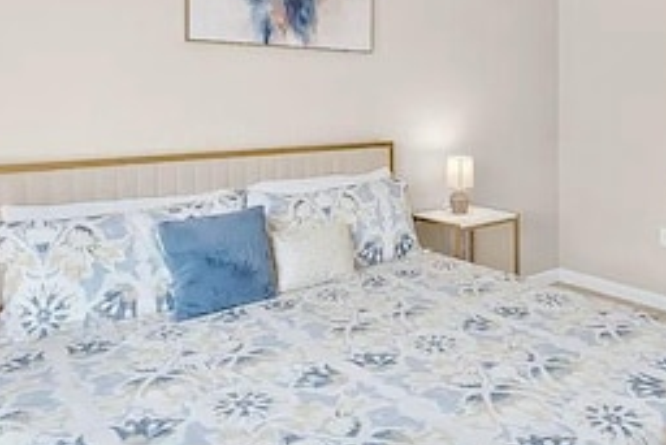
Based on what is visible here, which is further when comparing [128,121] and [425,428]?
[128,121]

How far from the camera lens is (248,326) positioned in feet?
8.12

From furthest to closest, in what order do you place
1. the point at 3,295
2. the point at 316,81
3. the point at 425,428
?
the point at 316,81 > the point at 3,295 > the point at 425,428

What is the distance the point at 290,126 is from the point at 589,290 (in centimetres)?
253

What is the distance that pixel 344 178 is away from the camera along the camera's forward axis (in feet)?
11.1

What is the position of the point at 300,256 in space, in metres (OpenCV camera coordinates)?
(-0.11, 0.12, 2.86)

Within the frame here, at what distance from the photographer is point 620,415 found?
67.9 inches

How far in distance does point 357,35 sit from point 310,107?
1.61 ft

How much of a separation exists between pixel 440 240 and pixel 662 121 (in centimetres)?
164

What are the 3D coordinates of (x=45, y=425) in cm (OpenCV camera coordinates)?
(-67, 46, 185)

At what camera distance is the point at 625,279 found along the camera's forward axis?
14.4 ft

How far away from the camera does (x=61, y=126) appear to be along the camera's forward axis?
2847 millimetres

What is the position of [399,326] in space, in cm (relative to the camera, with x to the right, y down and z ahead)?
(25, 34, 239)

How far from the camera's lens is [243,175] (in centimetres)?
325

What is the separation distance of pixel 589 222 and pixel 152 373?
3.42 meters

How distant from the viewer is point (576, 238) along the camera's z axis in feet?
15.4

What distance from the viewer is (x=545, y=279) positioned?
472 cm

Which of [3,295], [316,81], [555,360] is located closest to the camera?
[555,360]

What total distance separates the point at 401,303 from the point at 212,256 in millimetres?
740

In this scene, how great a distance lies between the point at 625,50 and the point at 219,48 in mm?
2696

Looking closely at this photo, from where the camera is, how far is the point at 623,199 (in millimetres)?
4308

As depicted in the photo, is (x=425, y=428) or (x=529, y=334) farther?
(x=529, y=334)
